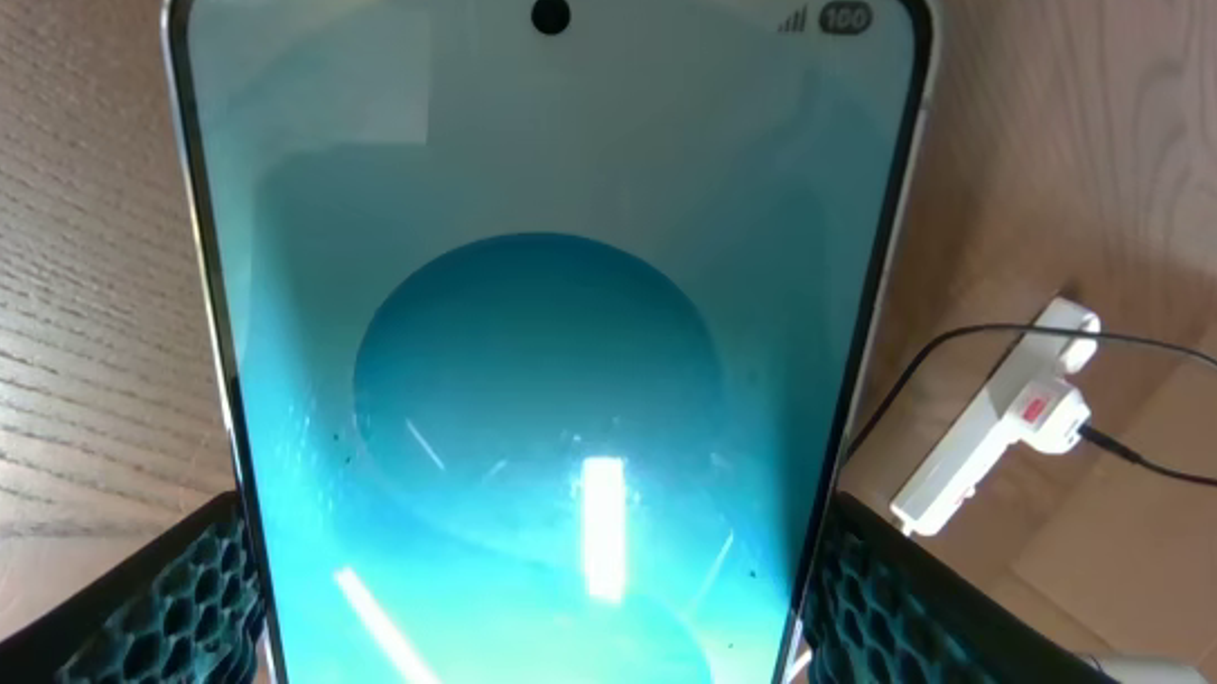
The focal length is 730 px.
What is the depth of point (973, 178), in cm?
40.5
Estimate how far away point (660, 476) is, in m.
0.086
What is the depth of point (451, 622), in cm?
9.7
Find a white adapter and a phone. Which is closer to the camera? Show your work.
White adapter: pixel (1027, 407), depth ≈ 51.2 cm
Phone: pixel (550, 146), depth ≈ 7.1 cm
Depths: 7.1 < 51.2
Closer: phone
